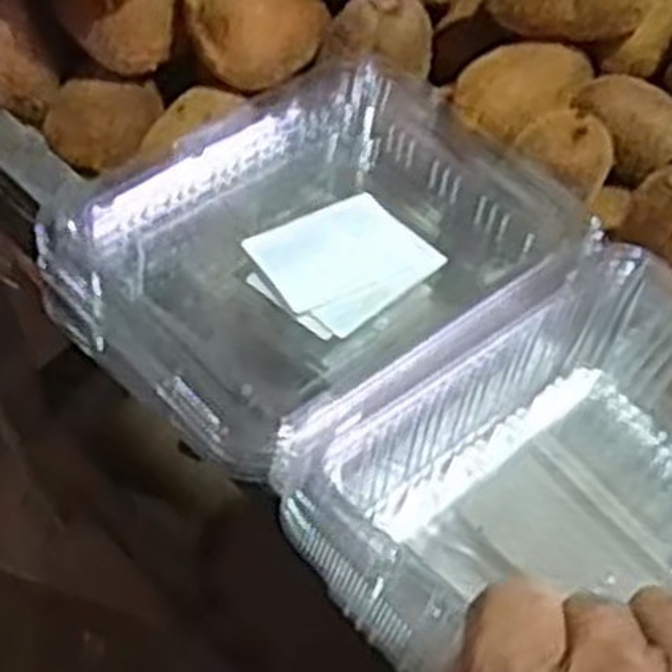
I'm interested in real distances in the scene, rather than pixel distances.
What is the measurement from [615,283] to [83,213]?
0.19m

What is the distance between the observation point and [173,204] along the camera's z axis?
17.29 inches

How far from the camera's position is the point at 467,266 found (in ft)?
1.50

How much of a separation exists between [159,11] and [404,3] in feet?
0.34

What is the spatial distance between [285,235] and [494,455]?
113 mm

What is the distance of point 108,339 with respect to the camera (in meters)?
0.41

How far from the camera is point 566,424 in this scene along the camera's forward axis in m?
0.47

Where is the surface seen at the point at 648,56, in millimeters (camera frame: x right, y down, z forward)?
(130, -117, 492)

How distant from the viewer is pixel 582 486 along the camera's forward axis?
0.46 m

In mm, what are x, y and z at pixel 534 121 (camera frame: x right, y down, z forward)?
(78, -85, 463)

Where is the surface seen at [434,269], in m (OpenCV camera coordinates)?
(0.037, -0.026, 0.444)

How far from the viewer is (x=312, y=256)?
435 mm

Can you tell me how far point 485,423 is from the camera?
42.6 centimetres

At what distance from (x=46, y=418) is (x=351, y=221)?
654 mm

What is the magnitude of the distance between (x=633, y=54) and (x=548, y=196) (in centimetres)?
9.1

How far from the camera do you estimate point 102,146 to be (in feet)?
1.59

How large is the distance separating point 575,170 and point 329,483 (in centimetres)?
18.0

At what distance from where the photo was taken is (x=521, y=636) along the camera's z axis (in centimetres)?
28.2
